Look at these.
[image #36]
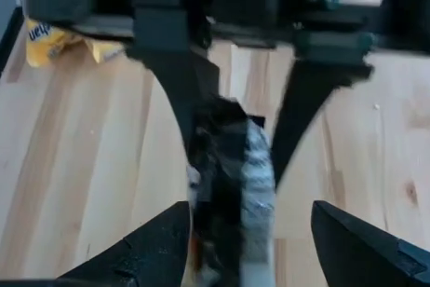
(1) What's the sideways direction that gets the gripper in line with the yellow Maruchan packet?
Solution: left
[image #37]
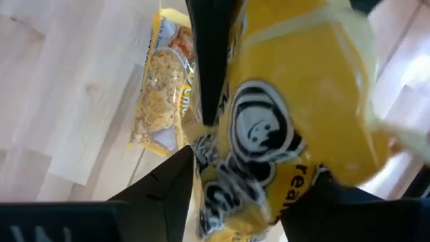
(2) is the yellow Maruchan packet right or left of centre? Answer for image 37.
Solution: right
